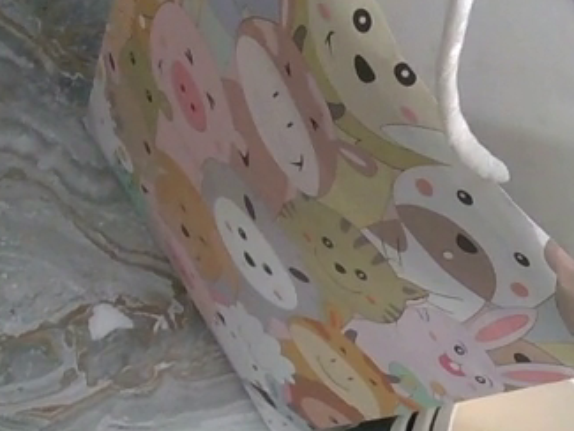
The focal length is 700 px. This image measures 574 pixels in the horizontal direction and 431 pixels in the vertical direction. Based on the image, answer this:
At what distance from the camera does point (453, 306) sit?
0.647ft

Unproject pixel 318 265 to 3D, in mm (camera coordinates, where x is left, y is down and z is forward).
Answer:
(-11, 17, 236)

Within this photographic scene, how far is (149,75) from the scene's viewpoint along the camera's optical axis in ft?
0.950

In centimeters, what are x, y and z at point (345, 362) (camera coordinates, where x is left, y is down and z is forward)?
(-2.3, 5.8, 26.8)

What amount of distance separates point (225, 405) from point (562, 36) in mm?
257

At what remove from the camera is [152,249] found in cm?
40.2

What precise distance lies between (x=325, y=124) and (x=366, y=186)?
20 millimetres

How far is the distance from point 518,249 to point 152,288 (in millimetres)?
268

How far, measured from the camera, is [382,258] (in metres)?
0.207

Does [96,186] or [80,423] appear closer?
[80,423]

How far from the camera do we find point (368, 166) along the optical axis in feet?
0.607

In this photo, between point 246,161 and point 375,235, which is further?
point 246,161

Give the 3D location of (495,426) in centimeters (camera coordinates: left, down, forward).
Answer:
(-8.9, 9.0, 28.3)

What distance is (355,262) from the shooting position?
0.219m

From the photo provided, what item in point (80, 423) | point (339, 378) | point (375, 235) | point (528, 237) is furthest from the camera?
point (80, 423)

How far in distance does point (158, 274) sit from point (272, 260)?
153 millimetres

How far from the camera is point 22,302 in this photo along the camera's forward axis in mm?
370

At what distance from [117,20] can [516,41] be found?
0.550 feet

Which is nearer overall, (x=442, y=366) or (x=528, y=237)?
(x=528, y=237)

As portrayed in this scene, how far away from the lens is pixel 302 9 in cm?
17.9

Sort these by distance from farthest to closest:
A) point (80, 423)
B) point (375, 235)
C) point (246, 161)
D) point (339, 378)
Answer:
point (80, 423)
point (339, 378)
point (246, 161)
point (375, 235)

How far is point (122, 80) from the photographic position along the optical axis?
1.056ft

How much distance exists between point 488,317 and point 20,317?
0.856 feet
